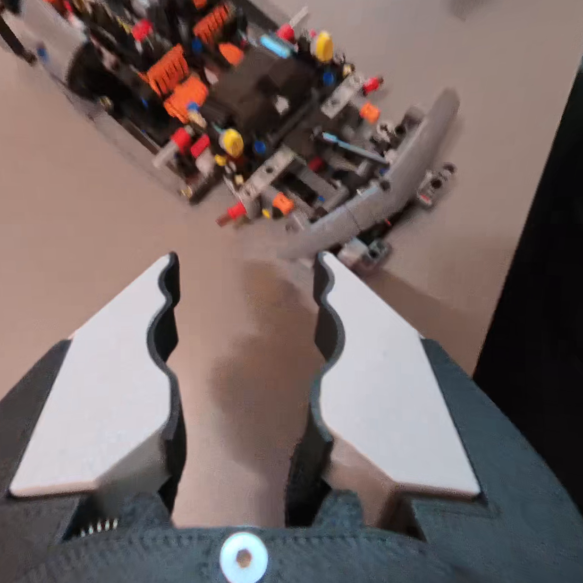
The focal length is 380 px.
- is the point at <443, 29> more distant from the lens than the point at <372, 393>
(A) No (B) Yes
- B
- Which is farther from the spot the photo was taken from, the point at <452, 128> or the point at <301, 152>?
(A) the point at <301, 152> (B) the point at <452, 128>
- B
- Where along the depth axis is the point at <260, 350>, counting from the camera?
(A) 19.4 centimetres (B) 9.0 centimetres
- A
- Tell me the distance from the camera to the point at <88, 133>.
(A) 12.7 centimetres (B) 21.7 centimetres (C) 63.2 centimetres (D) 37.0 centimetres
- B
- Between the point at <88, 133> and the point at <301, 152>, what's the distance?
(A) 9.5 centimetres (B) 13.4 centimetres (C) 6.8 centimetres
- B
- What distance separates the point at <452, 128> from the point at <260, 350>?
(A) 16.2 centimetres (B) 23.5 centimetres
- A
